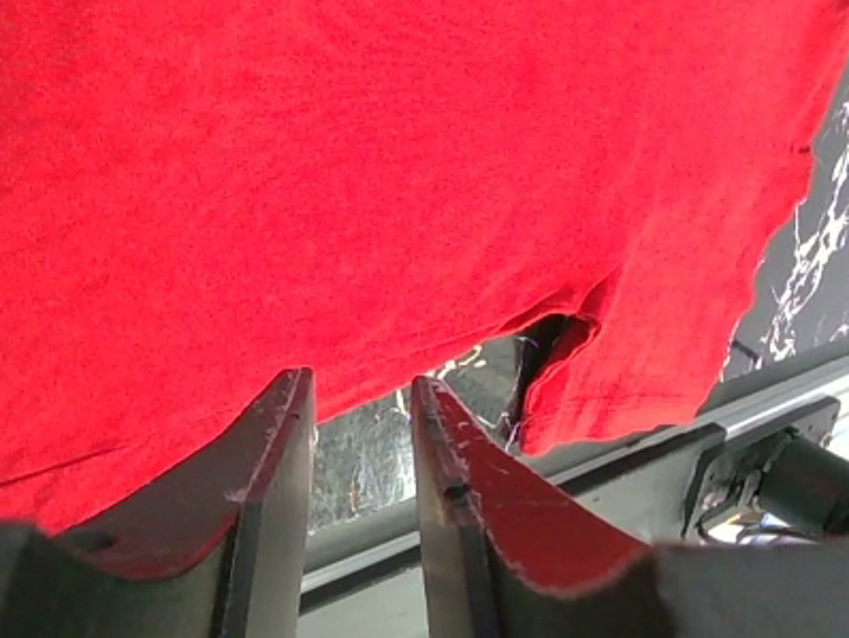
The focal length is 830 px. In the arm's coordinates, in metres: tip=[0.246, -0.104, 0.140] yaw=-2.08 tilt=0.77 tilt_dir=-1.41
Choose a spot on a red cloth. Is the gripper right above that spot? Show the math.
Red cloth: at (135, 88)
Where the gripper would land: (95, 198)
Gap right in the image ≈ 0.015 m
Gap up in the image ≈ 0.031 m
Image right, in the arm's axes = (cos(yaw), sin(yaw)) = (cos(-2.08), sin(-2.08)) = (-0.487, -0.873)
Image up, in the arm's axes = (-sin(yaw), cos(yaw)) = (0.873, -0.487)
Move = gap right * image right + gap up * image up = 0.015 * (-0.487, -0.873) + 0.031 * (0.873, -0.487) = (0.020, -0.028) m
New position = tip + move = (0.246, -0.104) + (0.020, -0.028) = (0.266, -0.132) m
Distance to move = sqrt(0.020^2 + (-0.028)^2) = 0.034 m
Lined up (within 0.02 m)? 0.034 >= 0.02, so no
